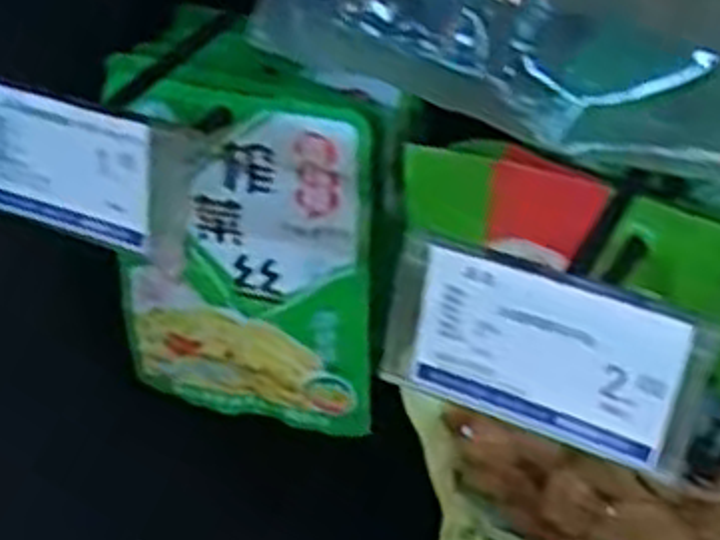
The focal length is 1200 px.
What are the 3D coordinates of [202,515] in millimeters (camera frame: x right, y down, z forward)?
(-144, 225, 1084)

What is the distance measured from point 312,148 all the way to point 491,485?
138 mm

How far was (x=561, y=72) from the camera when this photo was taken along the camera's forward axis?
0.26 m

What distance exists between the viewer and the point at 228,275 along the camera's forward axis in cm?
46.2

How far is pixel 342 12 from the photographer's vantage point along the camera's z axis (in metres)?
0.25

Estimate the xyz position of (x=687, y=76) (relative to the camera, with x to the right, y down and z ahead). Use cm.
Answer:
(6.7, -3.9, 25.6)

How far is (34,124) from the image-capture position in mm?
365

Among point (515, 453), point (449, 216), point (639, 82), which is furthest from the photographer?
point (515, 453)

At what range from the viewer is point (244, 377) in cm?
49.9

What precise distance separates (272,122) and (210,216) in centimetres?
4.9

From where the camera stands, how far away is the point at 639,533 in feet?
1.42

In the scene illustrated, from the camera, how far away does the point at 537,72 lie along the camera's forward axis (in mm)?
259

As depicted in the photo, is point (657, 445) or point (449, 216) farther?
point (449, 216)

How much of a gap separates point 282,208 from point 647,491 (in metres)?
0.16

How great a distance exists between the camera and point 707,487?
401mm

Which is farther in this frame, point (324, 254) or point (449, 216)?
point (324, 254)

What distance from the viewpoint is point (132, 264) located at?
1.582 ft

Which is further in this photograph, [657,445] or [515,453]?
[515,453]

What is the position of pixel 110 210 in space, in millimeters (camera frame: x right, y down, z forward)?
(-75, -18, 357)

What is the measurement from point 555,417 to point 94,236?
0.509 feet

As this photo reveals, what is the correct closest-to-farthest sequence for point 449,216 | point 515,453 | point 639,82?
point 639,82, point 449,216, point 515,453

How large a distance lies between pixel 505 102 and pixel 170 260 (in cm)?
24.0

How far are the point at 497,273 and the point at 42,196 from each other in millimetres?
154
